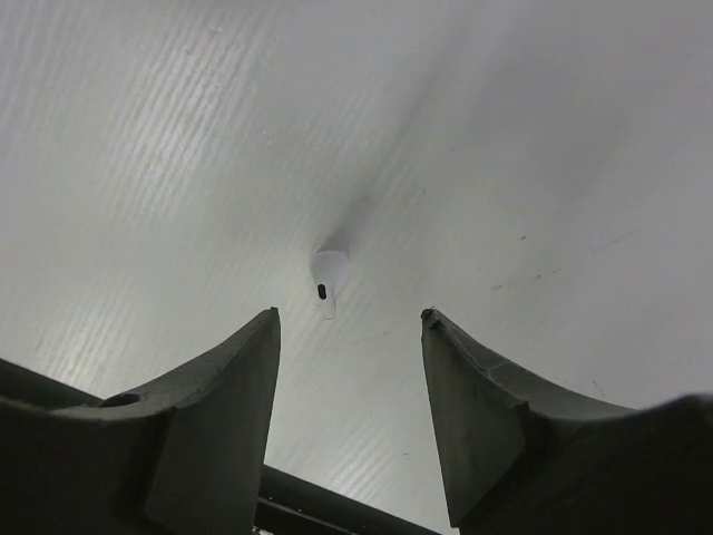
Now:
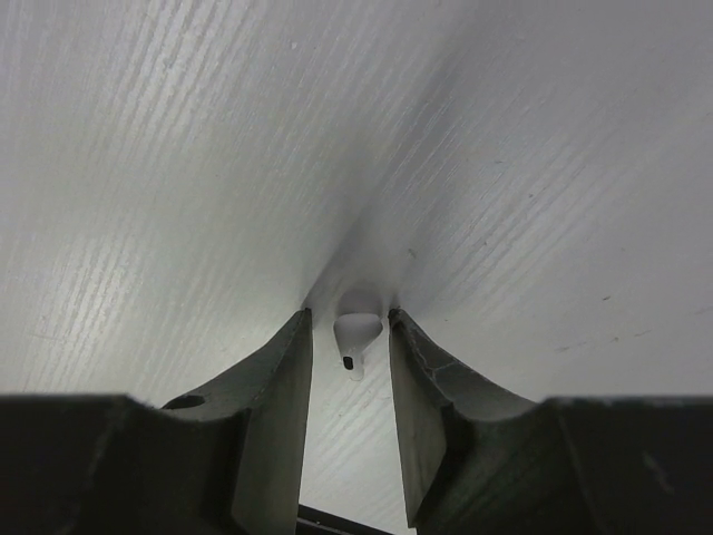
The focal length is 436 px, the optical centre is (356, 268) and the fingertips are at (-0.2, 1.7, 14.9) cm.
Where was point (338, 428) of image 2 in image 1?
[315, 376]
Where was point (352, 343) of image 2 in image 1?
[324, 276]
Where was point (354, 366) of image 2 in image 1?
[327, 295]
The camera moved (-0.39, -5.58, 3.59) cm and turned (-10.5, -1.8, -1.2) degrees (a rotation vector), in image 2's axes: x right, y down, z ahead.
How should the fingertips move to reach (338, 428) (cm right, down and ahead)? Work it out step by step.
Same point in image 1: (315, 376)
Lens distortion: small
Corrected for the turn = (315, 376) rotated by (10.5, 1.8, 1.2) degrees = (328, 293)
Disparity in y = 293 − 428 = -135 px
Pixels from centre = 293 − 268 = 25 px
Depth = (focal length × move down − pixels from centre × move ahead) / disparity = (436 × (-5.58) − 25 × 3.59) / (-135) = (-2432.88 − 89.75) / (-135) = -2522.63 / (-135) = 18.7 cm
Right of the camera = (x − centre x) × depth / focal length = (338 − 356) × 18.7 / 436 = -0.8 cm
Down from the camera = (y − centre y) × depth / focal length = (428 − 268) × 18.7 / 436 = 6.9 cm
Offset = (right, down, depth) − fingertips = (-0.8, 6.9, 18.7) − (-0.2, 1.7, 14.9) = (-0.6, 5.2, 3.8) cm
Would closing now pinch that exact spot? no
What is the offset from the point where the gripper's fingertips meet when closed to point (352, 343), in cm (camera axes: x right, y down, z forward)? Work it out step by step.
Same point in image 1: (324, 276)
Lens distortion: small
Corrected for the turn = (324, 276) rotated by (10.5, 1.8, 1.2) degrees = (338, 195)
Disparity in y = 195 − 343 = -148 px
Pixels from centre = 195 − 268 = -73 px
Depth = (focal length × move down − pixels from centre × move ahead) / disparity = (436 × (-5.58) − (-73) × 3.59) / (-148) = (-2432.88 − (-262.07)) / (-148) = -2170.81 / (-148) = 14.7 cm
Right of the camera = (x − centre x) × depth / focal length = (352 − 356) × 14.7 / 436 = -0.1 cm
Down from the camera = (y − centre y) × depth / focal length = (343 − 268) × 14.7 / 436 = 2.5 cm
Offset = (right, down, depth) − fingertips = (-0.1, 2.5, 14.7) − (-0.2, 1.7, 14.9) = (0.1, 0.8, -0.2) cm
Would closing now pinch that exact spot? yes
